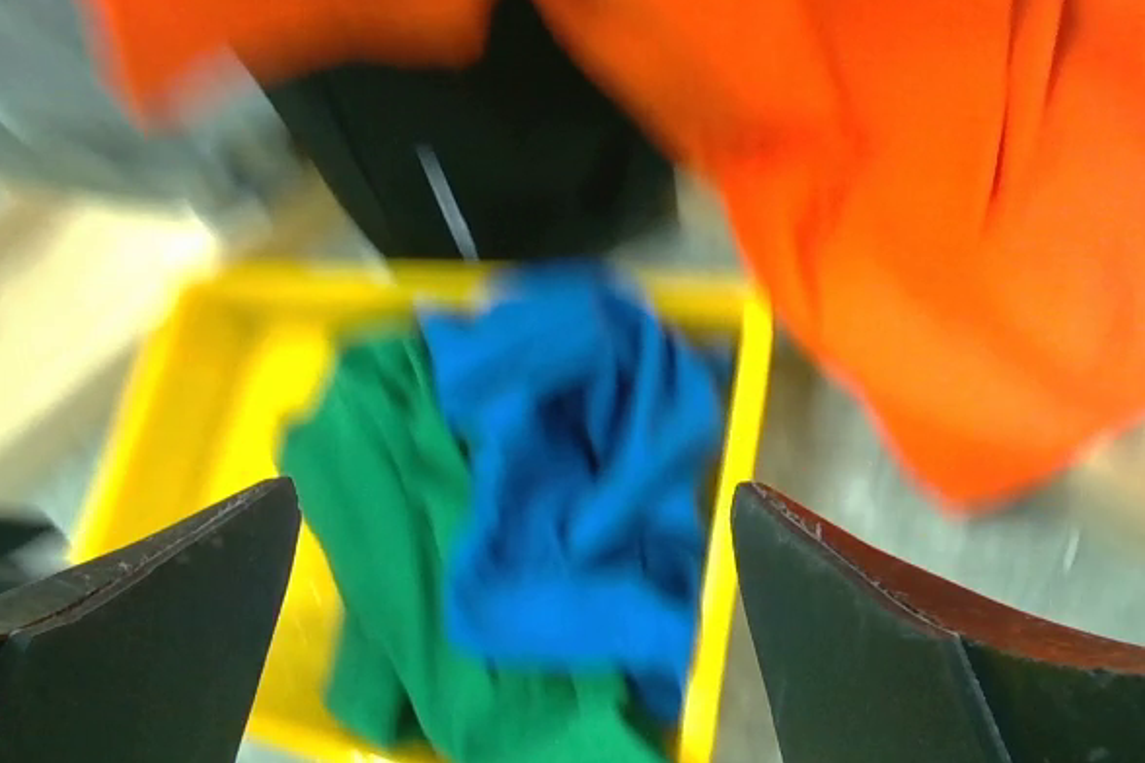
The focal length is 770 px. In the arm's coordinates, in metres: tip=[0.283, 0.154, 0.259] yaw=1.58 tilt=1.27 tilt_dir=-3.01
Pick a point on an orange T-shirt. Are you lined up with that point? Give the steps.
Orange T-shirt: at (914, 117)
Spot straight below the gripper: (704, 606)
Error right in the image ≈ 0.116 m
Error up in the image ≈ 0.228 m
Image right, in the arm's axes = (cos(yaw), sin(yaw)) = (cos(1.58), sin(1.58)) = (-0.009, 1.000)
Image up, in the arm's axes = (-sin(yaw), cos(yaw)) = (-1.000, -0.009)
Move = error right * image right + error up * image up = 0.116 * (-0.009, 1.000) + 0.228 * (-1.000, -0.009) = (-0.229, 0.114) m
New position = tip + move = (0.283, 0.154) + (-0.229, 0.114) = (0.054, 0.268) m
Distance to move = sqrt((-0.229)^2 + 0.114^2) = 0.256 m
Lined up (within 0.02 m)? 0.256 >= 0.02, so no
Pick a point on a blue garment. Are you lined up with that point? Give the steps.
Blue garment: at (585, 409)
Spot straight below the gripper: (704, 606)
Error right in the image ≈ -0.042 m
Error up in the image ≈ 0.084 m
Image right, in the arm's axes = (cos(yaw), sin(yaw)) = (cos(1.58), sin(1.58)) = (-0.009, 1.000)
Image up, in the arm's axes = (-sin(yaw), cos(yaw)) = (-1.000, -0.009)
Move = error right * image right + error up * image up = -0.042 * (-0.009, 1.000) + 0.084 * (-1.000, -0.009) = (-0.084, -0.043) m
New position = tip + move = (0.283, 0.154) + (-0.084, -0.043) = (0.199, 0.111) m
Distance to move = sqrt((-0.084)^2 + (-0.043)^2) = 0.094 m
Lined up (within 0.02 m)? 0.094 >= 0.02, so no
